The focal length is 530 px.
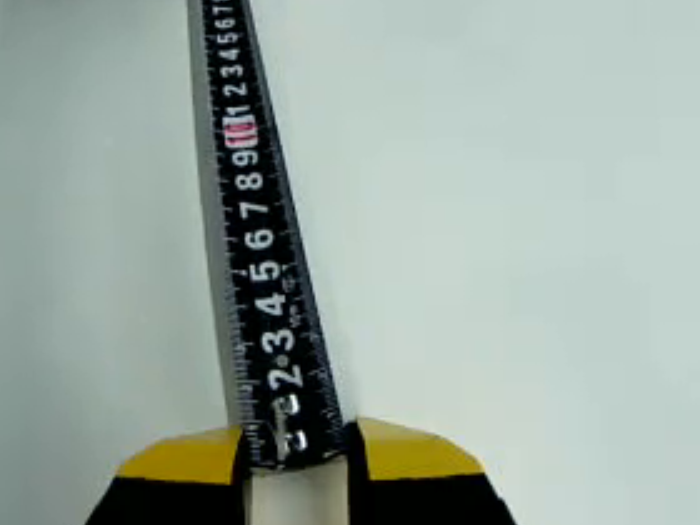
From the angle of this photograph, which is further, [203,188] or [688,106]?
[688,106]

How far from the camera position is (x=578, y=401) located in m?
0.142

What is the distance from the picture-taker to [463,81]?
0.195 m

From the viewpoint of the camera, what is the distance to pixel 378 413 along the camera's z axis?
13.9cm

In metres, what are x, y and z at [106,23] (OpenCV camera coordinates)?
(-0.111, -0.108, 0.206)

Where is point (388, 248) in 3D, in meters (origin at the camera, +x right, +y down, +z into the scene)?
(0.012, -0.004, 0.161)

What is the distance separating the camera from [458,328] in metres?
0.151

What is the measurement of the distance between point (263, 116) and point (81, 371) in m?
0.100

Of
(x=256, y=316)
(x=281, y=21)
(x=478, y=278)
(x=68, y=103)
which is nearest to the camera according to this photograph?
(x=256, y=316)

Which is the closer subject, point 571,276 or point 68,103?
point 571,276

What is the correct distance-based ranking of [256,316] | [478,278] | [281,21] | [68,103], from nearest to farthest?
[256,316] < [478,278] < [68,103] < [281,21]

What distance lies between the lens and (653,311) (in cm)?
15.5

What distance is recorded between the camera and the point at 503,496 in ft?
0.425

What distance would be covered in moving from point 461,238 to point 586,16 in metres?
0.149

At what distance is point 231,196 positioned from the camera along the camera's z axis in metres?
0.153

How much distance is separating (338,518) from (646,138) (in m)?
0.177

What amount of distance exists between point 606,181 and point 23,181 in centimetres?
21.3

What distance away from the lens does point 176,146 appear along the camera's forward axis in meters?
0.175

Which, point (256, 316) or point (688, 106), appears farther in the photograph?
point (688, 106)

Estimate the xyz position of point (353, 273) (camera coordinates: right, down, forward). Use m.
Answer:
(0.001, 0.003, 0.157)

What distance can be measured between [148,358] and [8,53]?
6.70 inches

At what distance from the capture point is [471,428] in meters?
0.138

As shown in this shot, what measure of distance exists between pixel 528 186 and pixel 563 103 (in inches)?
1.85
